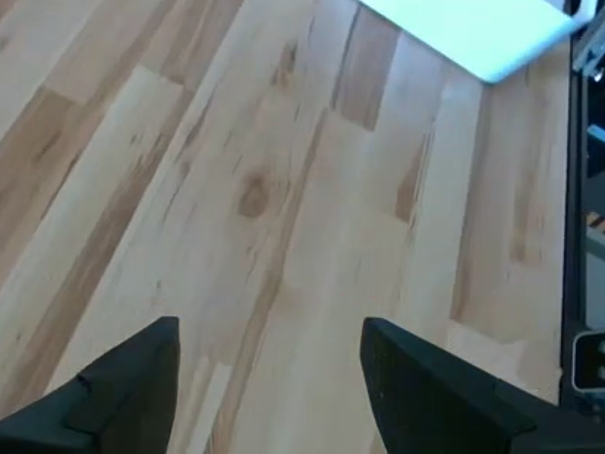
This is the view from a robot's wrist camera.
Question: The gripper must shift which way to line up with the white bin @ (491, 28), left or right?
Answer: right

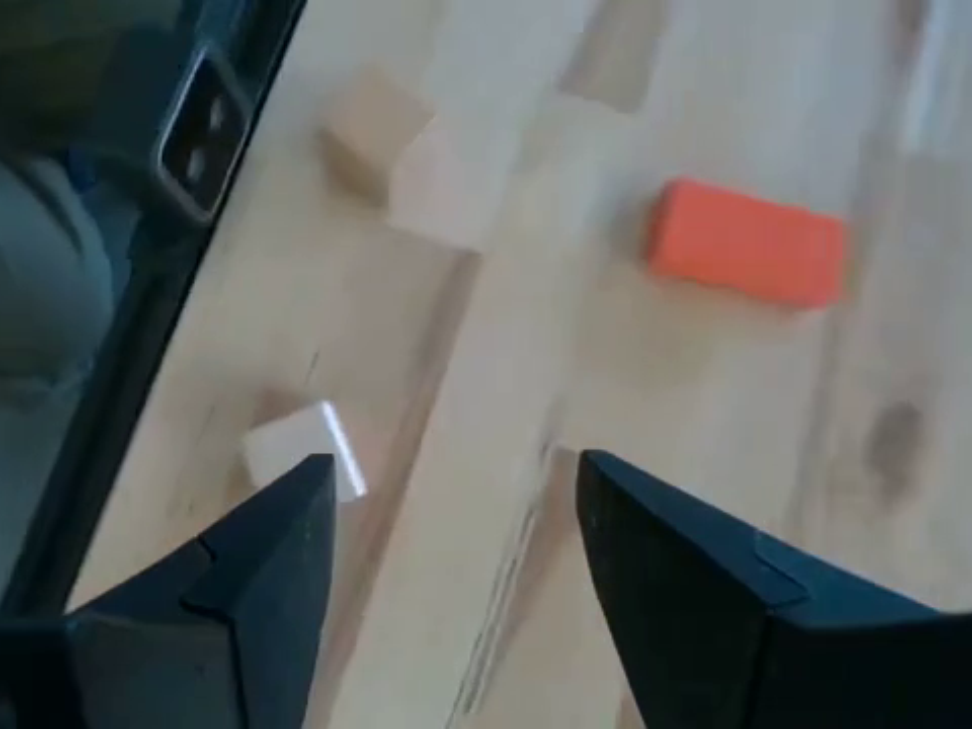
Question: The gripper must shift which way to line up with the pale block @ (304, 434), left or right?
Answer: left

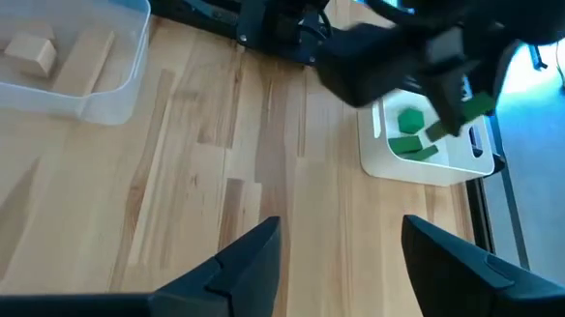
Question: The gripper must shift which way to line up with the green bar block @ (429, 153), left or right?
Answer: right

